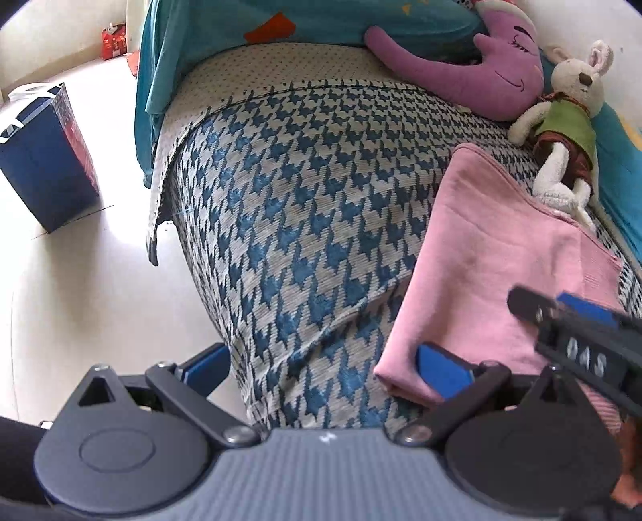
Prompt: What's the depth to pixel (x=286, y=142)?
Response: 21.5cm

Prompt: What's the depth to pixel (x=372, y=200)?
Response: 19.9cm

Prompt: What's the depth to pixel (x=544, y=289)?
Response: 18.9cm

Prompt: What's the depth to pixel (x=341, y=257)?
Response: 18.0cm

Prompt: What's the depth to pixel (x=104, y=233)?
Response: 57.6cm

Prompt: What's the depth to pixel (x=70, y=256)?
Response: 52.8cm

Prompt: how far is pixel (x=286, y=142) from pixel (x=104, y=233) in real life
Response: 62.4cm

Prompt: What's the 3D distance pixel (x=284, y=144) to pixel (x=70, y=256)?
Response: 67.2cm

